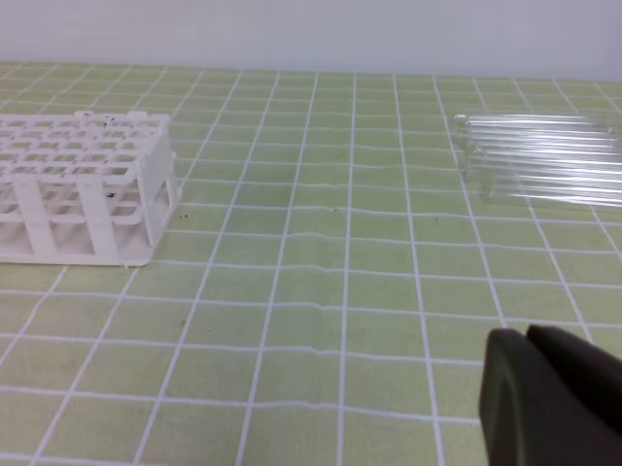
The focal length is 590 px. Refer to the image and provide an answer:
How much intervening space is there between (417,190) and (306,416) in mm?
250

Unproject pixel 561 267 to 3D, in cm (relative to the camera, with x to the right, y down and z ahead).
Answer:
(17.6, 1.2, 40.2)

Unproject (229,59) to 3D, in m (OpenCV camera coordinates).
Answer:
(-0.088, -0.237, 0.740)

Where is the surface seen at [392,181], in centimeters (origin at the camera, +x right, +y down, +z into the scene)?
(7.7, -5.8, 50.0)

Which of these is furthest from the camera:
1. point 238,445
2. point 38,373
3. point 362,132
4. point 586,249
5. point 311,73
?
point 311,73

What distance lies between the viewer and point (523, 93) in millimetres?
675

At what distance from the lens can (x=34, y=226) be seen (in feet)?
1.246

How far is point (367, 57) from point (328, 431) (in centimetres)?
54.8

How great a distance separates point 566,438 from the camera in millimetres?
78

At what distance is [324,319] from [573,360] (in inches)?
10.39

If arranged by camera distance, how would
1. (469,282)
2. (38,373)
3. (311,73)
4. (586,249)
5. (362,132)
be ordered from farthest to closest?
(311,73)
(362,132)
(586,249)
(469,282)
(38,373)

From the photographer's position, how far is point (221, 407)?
0.300 meters

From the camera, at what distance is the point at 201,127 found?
1.922 feet

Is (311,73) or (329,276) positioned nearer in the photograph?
(329,276)

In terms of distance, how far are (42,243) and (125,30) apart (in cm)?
44.5

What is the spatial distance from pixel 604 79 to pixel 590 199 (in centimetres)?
32.0

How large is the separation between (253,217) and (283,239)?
0.123 ft

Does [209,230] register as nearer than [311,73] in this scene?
Yes

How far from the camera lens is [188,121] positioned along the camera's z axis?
1.960 ft

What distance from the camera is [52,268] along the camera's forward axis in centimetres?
39.5

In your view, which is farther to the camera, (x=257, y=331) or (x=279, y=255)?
(x=279, y=255)

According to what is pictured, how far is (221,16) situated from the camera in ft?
2.343

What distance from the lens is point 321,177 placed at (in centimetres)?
50.3
